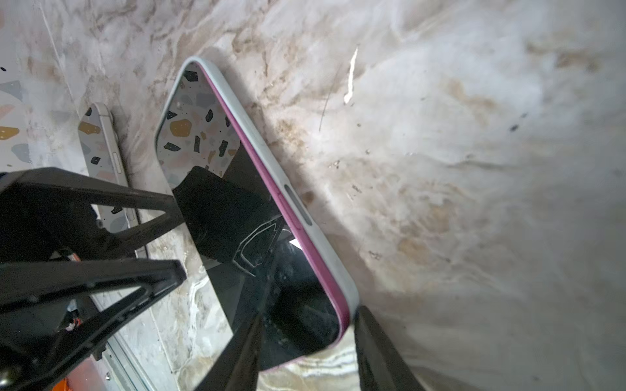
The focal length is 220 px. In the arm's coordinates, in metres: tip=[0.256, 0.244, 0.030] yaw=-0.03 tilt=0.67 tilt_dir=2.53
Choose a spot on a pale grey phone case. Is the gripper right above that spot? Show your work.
Pale grey phone case: pixel (297, 203)
Spot straight below the gripper: (306, 318)
Offset right in the picture ≈ -0.009 m
Offset up in the picture ≈ 0.046 m
Picture right, in the arm's axes = (cos(yaw), sin(yaw)) = (cos(-0.03), sin(-0.03)) = (1.000, -0.030)
Picture up, in the arm's axes = (-sin(yaw), cos(yaw)) = (0.030, 1.000)
Move = offset right · picture right + offset up · picture up = -0.009 · (1.000, -0.030) + 0.046 · (0.030, 1.000) = (-0.008, 0.046) m
New position = tip + move = (0.256, 0.244) + (-0.008, 0.046) = (0.248, 0.290) m
Length of the move = √((-0.008)² + 0.046²) = 0.047 m
Lined up (within 0.02 m)? 0.047 ≥ 0.02, so no
